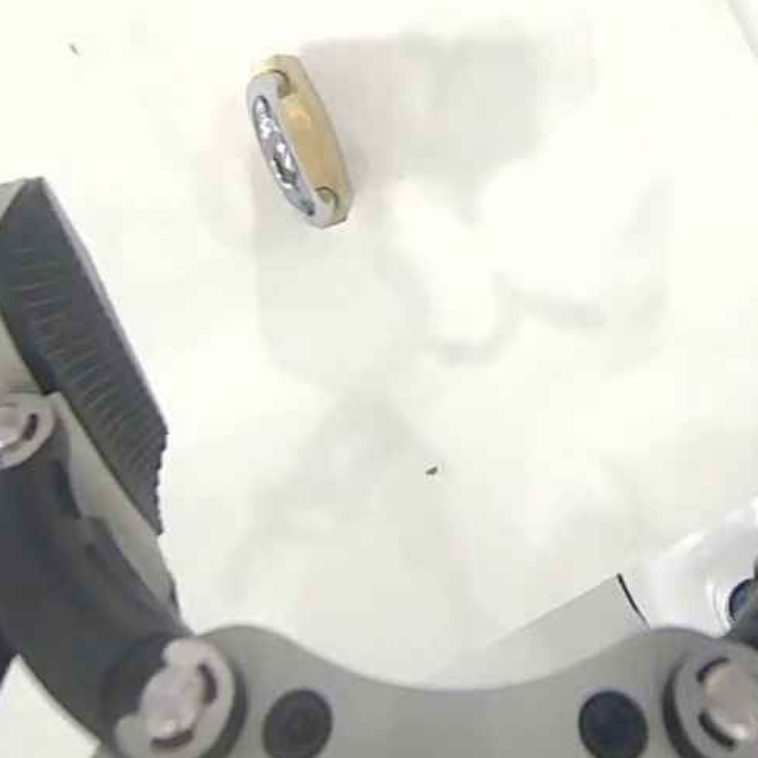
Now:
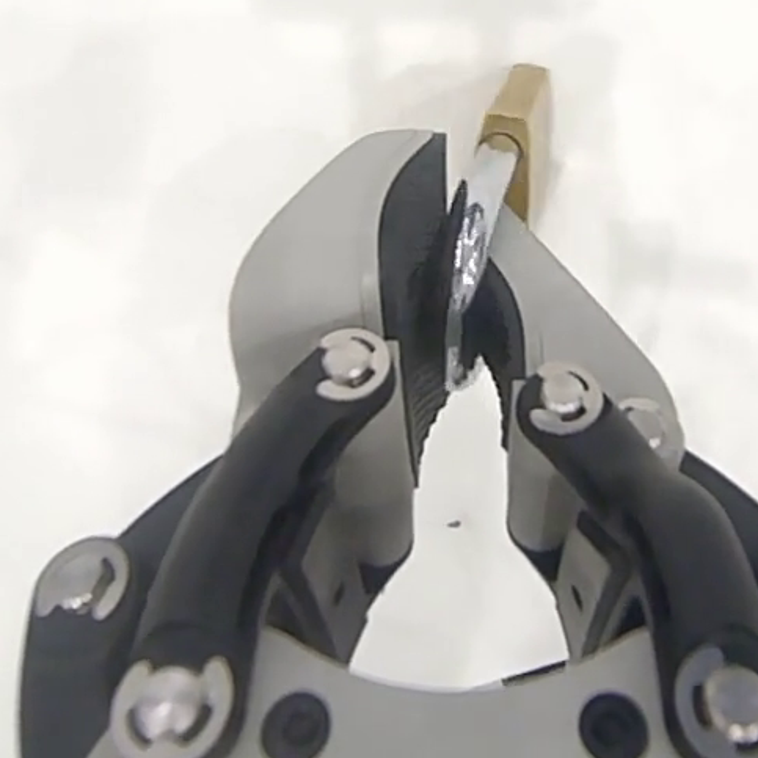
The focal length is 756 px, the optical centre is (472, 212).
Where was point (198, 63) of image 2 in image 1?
[183, 93]
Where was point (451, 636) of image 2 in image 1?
[442, 599]
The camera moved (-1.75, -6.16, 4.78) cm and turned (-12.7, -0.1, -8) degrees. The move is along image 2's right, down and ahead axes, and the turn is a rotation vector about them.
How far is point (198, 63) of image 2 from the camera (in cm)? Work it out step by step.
Match in image 1: (183, 93)
Lens distortion: small
Without the rotation = (183, 93) rotated by (12.7, 0.1, 8) degrees = (198, -130)
Parallax in y = -130 − 63 = -193 px
Pixels from centre = -130 − 212 = -342 px
Depth = (focal length × move down − pixels from centre × move ahead) ÷ parallax = (756 × (-6.16) − (-342) × 4.78) ÷ (-193) = (-4656.96 − (-1634.76)) ÷ (-193) = -3022.2 ÷ (-193) = 15.7 cm
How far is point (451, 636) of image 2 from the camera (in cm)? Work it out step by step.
Match in image 1: (442, 599)
Lens distortion: too large to triangulate
Estimated depth ≈ 23.3 cm
